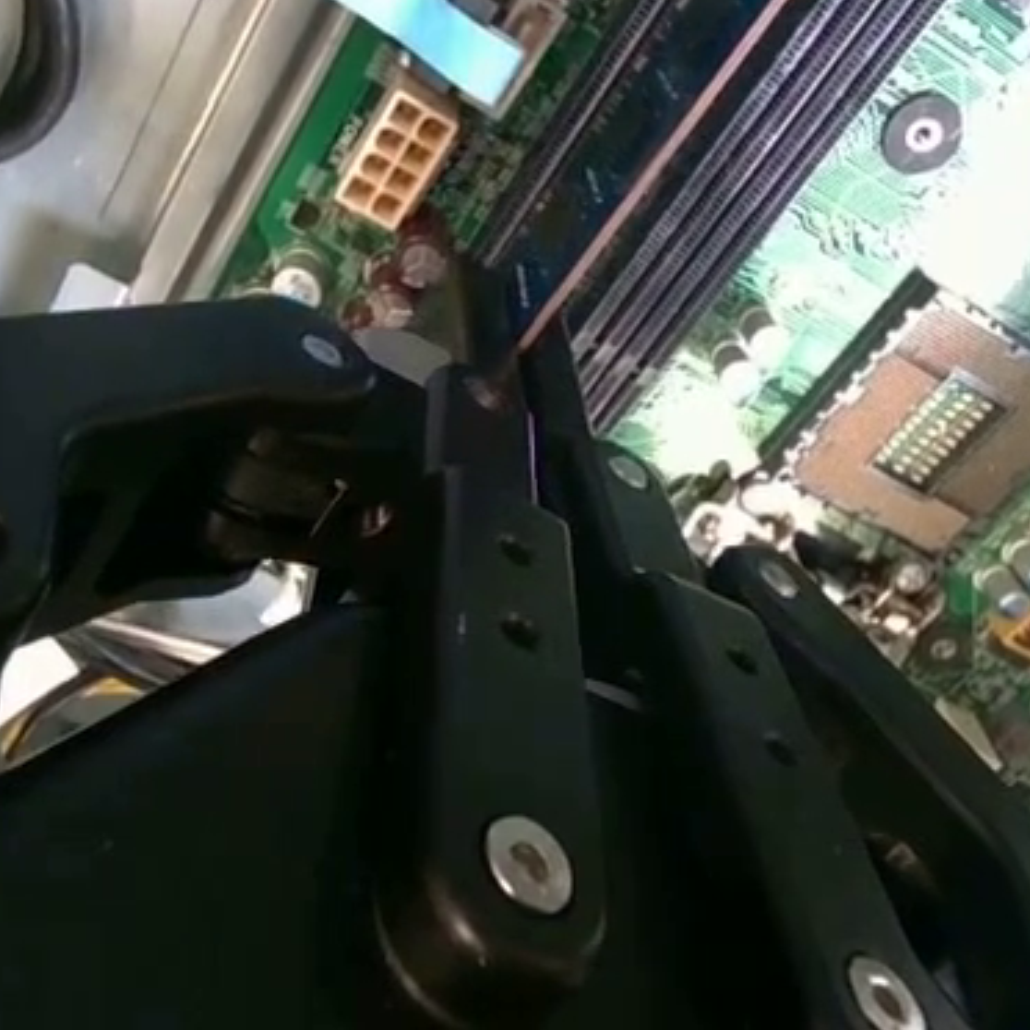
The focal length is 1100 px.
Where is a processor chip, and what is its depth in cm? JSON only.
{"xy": [953, 411], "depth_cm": 18.5}
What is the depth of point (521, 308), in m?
0.151
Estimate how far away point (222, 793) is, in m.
0.067
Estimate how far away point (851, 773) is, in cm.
10.0
